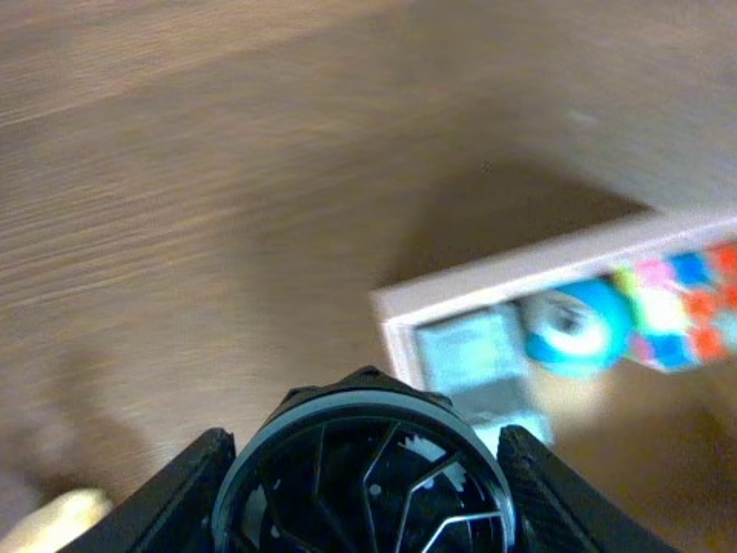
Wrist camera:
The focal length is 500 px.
lens-to-spot at x=287, y=309 distance - 11.9 inches.
lens-to-spot at x=659, y=71 distance - 11.7 inches.
the spot at x=496, y=475 distance from viewpoint - 3.3 inches.
sensor-to-spot at x=616, y=443 distance - 12.3 inches.
depth at the spot at x=211, y=264 - 11.8 inches.
camera depth of the spot at x=142, y=114 - 11.5 inches.
